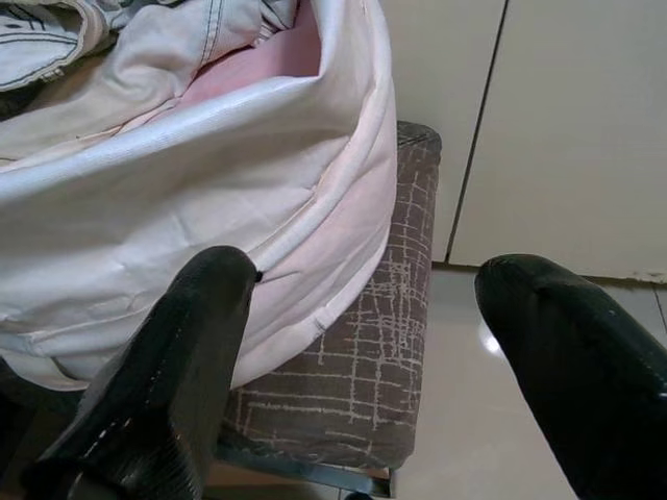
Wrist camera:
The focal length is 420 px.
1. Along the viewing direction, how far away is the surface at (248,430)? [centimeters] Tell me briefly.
It's roughly 32.6 cm from the lens.
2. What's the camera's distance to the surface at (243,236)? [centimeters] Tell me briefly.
Somewhere near 21.6 cm.
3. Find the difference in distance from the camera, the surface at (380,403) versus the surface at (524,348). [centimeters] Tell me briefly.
About 23.2 cm further away.
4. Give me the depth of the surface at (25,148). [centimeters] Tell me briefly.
Its depth is about 24.9 cm.
